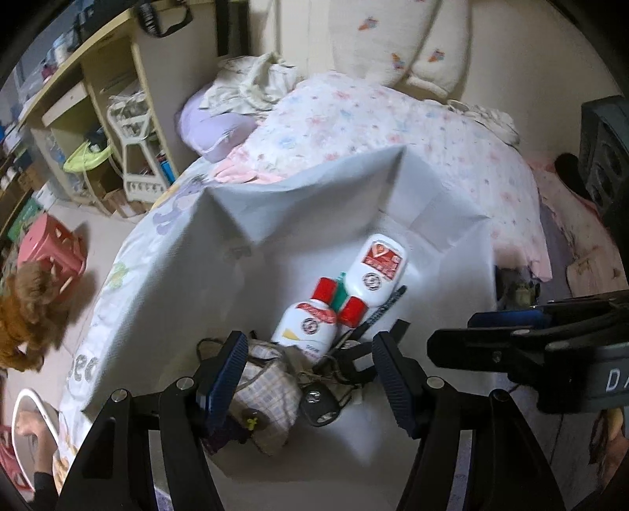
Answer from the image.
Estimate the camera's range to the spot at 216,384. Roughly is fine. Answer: 0.07 m
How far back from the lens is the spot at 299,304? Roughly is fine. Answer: 0.25 m
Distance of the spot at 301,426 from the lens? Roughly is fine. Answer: 0.21 m
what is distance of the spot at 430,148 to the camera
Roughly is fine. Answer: 0.36 m
